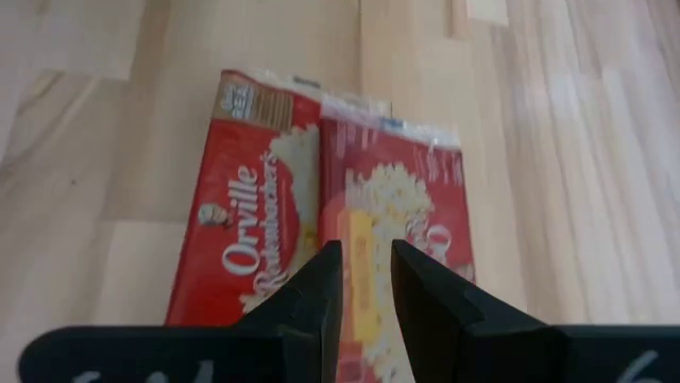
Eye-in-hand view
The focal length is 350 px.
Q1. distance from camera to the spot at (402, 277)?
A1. ~9.1 cm

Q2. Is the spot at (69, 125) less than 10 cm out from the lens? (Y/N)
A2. N

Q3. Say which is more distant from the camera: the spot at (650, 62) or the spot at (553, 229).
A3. the spot at (650, 62)

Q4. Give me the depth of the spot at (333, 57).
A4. ~22.8 cm

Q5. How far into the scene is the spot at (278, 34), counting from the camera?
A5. ~22.1 cm

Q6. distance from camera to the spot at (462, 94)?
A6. ~25.1 cm

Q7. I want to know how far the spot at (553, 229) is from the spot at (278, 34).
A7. ~23.1 cm

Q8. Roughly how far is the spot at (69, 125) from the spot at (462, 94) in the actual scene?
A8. ~24.4 cm

